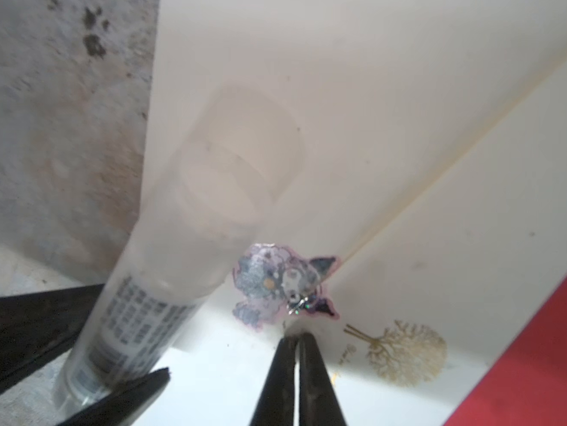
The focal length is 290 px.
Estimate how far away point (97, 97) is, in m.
0.082
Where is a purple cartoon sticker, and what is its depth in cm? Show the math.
Position in the image: (281, 289)
Edges: (235, 286), (322, 288)
Span in the image = √((322 - 235)² + (288 - 286)²) = 87 px
Physical span ≈ 2.8 cm
Distance = focal length · physical span / span in the image = 290 · 2.8 / 87 = 9.3 cm
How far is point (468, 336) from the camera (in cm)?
7.8
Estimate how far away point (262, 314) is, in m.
0.093
